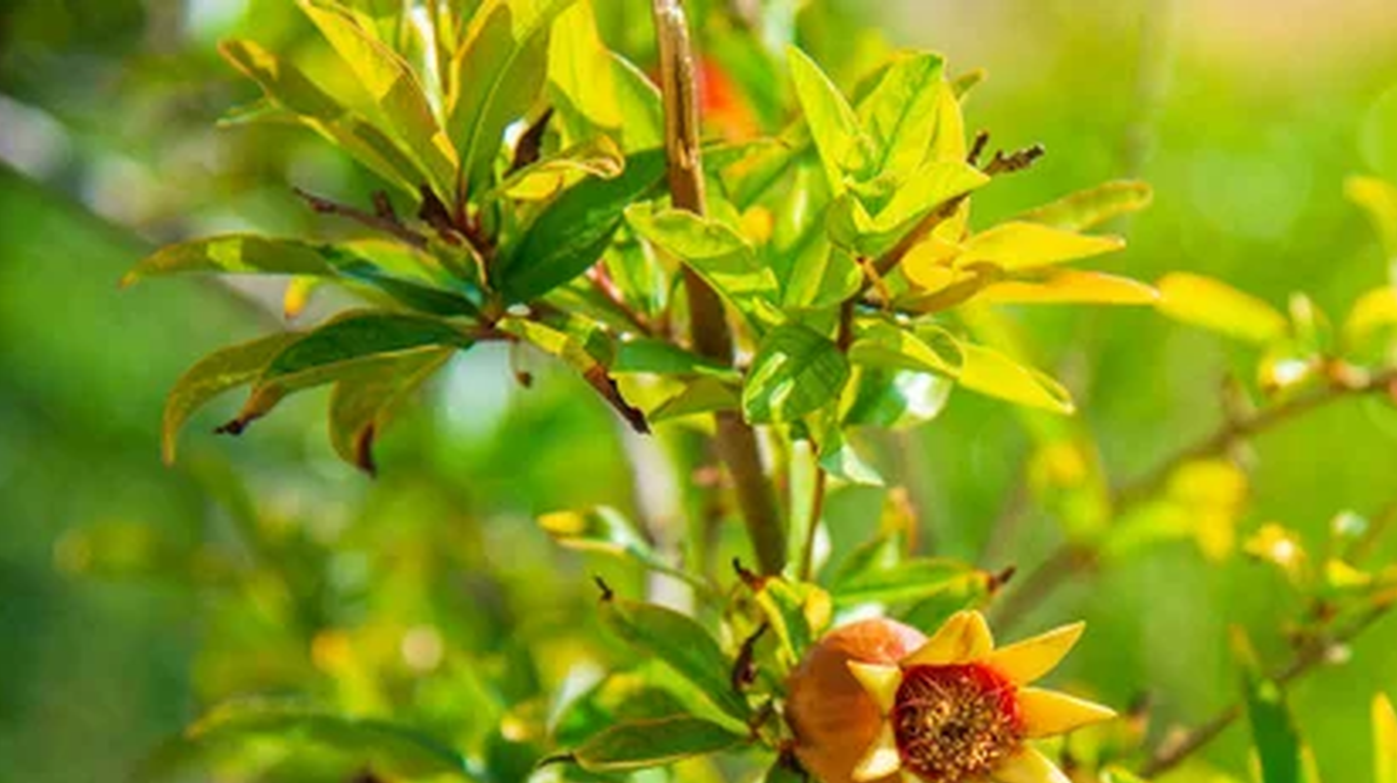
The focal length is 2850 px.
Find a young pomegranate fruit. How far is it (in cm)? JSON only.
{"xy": [937, 720], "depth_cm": 39.5}
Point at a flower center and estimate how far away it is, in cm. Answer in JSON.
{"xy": [954, 723], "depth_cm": 39.6}
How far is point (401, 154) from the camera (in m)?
0.392
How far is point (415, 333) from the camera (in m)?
0.388
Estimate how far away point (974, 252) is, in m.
0.389
